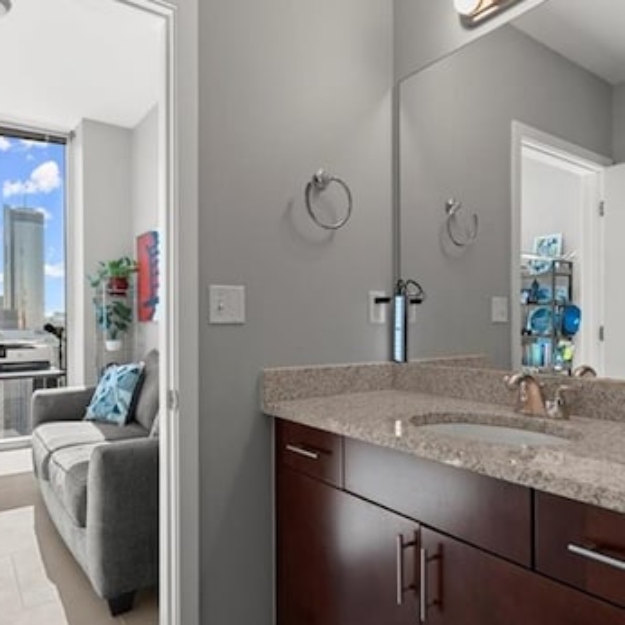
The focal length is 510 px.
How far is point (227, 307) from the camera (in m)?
1.591
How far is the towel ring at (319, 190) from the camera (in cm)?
177.3
